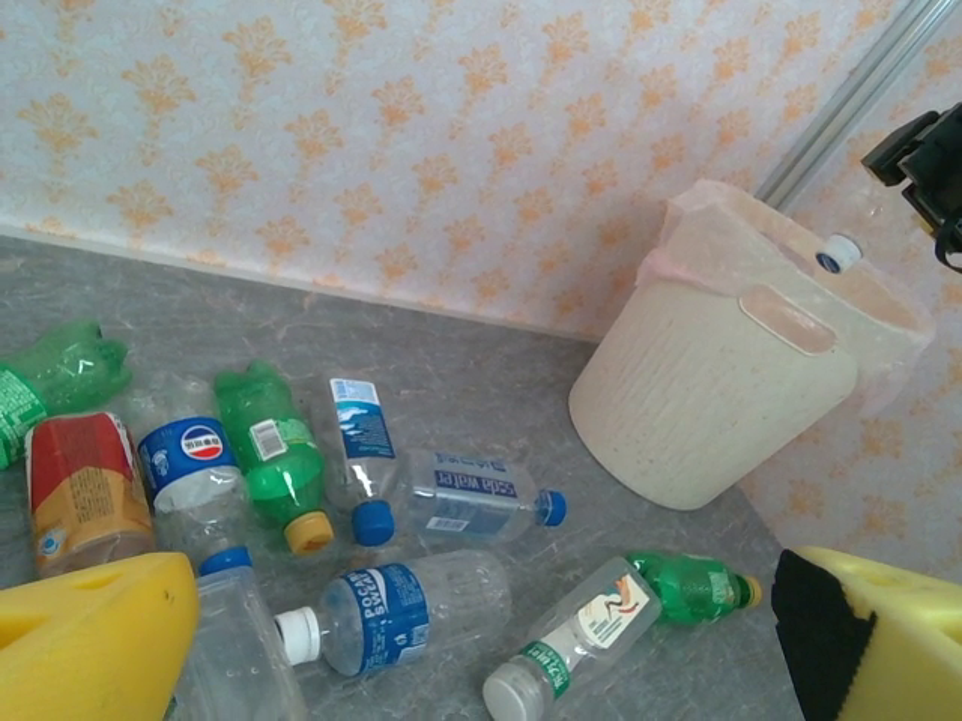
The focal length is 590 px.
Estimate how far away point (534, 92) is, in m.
0.65
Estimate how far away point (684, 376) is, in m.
0.59
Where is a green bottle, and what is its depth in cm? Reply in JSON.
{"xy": [684, 588], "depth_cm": 50.9}
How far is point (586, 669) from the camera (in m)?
0.42
